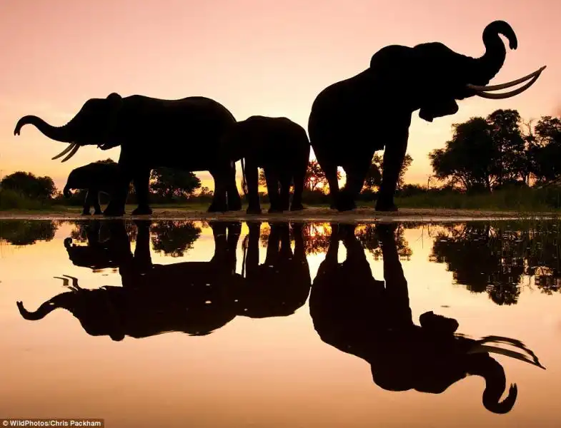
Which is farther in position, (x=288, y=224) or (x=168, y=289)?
(x=288, y=224)

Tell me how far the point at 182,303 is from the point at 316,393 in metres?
1.64

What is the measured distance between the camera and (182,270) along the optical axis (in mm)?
4840

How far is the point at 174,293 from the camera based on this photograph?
3.71 meters

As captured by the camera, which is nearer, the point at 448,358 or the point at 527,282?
the point at 448,358

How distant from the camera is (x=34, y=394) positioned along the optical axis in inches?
75.4

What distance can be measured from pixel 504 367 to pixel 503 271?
2716mm

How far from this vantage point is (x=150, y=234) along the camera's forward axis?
358 inches

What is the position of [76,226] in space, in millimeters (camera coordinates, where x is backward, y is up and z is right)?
(-11734, -265, -4318)

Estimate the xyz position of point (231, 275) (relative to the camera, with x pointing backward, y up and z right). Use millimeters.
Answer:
(-4512, -504, -396)

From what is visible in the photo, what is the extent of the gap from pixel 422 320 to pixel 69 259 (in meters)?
4.10

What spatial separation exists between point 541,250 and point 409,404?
508 cm

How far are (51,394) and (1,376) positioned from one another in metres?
0.33

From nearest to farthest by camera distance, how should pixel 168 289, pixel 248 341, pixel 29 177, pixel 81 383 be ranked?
pixel 81 383 < pixel 248 341 < pixel 168 289 < pixel 29 177

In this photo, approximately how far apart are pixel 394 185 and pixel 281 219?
3.06m

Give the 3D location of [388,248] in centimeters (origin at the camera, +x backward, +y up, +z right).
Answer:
(-646, -40, 126)

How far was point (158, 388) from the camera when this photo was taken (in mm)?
1966

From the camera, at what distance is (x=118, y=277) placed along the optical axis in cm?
445

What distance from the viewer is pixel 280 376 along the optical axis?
6.91ft

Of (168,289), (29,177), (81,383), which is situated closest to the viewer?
(81,383)

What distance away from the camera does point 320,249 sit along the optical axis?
21.5 ft

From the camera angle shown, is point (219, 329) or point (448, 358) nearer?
point (448, 358)

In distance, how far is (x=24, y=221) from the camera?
45.0ft
